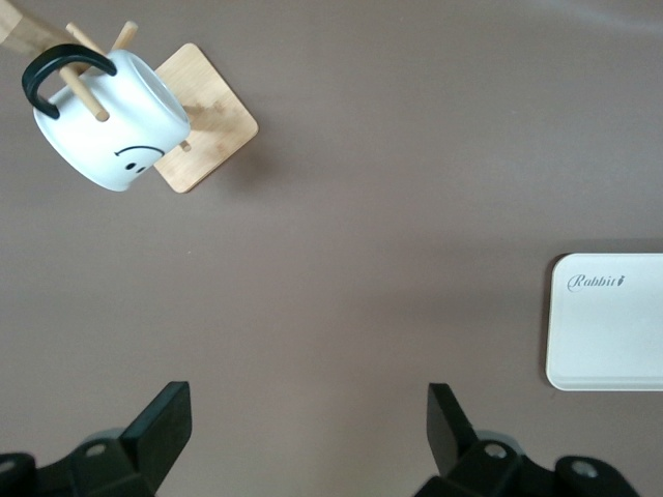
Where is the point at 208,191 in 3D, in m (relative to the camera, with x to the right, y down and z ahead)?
(-0.192, -0.094, 0.611)

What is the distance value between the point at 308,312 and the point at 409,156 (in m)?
0.285

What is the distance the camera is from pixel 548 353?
0.631 meters

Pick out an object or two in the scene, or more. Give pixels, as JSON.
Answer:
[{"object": "cup", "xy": [110, 124]}]

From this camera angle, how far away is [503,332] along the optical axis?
0.633 metres

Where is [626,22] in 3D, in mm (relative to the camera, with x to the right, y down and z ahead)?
(420, -332, 575)

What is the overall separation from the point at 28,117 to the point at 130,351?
1.278 feet

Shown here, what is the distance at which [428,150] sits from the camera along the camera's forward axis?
0.601m

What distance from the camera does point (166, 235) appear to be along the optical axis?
2.036ft

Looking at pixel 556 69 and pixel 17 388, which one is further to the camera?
pixel 17 388

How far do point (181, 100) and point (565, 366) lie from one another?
716 mm

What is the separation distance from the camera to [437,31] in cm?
57.9

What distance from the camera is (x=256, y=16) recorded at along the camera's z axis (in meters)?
0.580

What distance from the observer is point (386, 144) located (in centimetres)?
60.0

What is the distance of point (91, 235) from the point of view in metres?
0.622

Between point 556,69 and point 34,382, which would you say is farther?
point 34,382

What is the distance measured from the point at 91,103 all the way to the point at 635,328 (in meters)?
0.767
